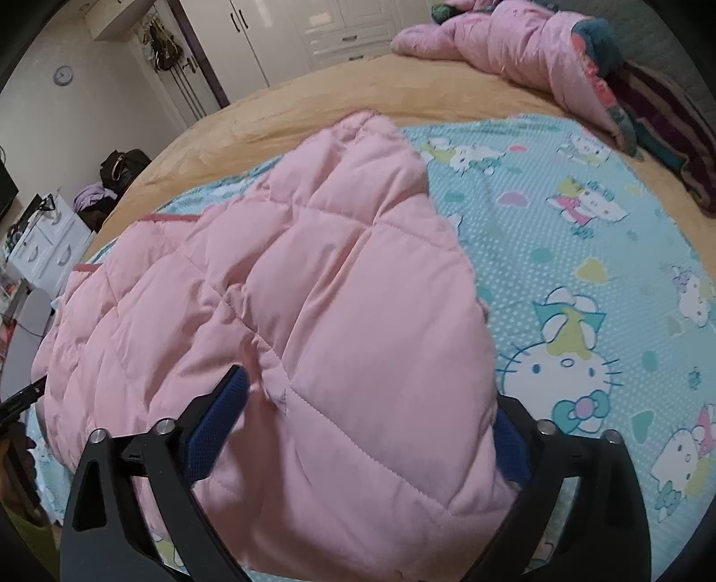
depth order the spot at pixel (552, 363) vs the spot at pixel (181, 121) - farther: The spot at pixel (181, 121).
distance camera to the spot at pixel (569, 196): 228 mm.
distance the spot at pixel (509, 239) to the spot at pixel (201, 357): 248 mm.
